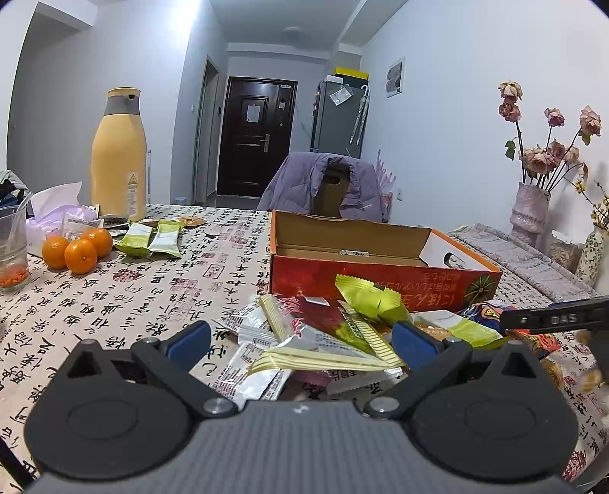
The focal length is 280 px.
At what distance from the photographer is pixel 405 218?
1947mm

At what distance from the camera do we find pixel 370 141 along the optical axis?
279.1 centimetres

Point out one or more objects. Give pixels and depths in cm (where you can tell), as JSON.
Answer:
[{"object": "purple jacket", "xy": [302, 178], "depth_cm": 129.7}, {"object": "tall yellow bottle", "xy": [119, 156], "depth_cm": 48.4}, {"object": "open red cardboard box", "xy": [381, 262]}, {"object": "plastic cup", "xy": [11, 247]}]

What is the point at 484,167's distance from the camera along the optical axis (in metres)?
1.11

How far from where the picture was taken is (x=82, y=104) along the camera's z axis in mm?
2055

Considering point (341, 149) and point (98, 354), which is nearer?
point (98, 354)

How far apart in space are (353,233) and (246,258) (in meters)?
0.20

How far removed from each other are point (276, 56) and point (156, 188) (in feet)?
10.39

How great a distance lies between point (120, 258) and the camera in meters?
0.39

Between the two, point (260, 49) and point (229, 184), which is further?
point (229, 184)

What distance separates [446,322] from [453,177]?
137.4 cm

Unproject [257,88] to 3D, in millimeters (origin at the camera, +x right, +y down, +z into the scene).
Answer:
(-742, -2785, 4190)

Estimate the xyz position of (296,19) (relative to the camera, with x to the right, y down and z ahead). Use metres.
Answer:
(-0.067, -3.035, 2.758)

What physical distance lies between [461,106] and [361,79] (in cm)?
202.3

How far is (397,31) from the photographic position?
1947 millimetres

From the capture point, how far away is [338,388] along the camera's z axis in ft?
0.70

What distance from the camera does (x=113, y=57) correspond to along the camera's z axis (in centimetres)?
193.7
